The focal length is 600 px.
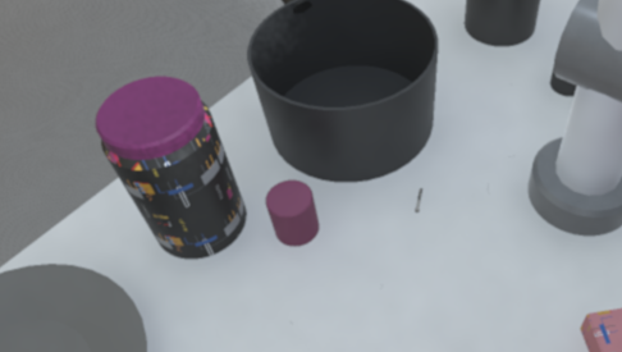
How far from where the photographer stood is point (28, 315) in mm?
513

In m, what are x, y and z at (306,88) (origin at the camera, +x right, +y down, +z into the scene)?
(-0.003, -0.092, 0.648)

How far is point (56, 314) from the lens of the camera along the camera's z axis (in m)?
0.509

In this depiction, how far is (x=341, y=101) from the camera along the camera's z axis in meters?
0.629

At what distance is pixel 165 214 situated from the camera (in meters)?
0.477

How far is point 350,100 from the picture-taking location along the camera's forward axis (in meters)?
0.628

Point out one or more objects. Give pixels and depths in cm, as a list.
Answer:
- jar (173,165): 43.9 cm
- cylinder (292,213): 49.2 cm

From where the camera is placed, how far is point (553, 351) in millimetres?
430

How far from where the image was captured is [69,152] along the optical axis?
1901 mm

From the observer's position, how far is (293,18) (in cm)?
60.4

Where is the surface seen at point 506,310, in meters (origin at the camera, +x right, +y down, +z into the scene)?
(0.153, 0.106, 0.457)
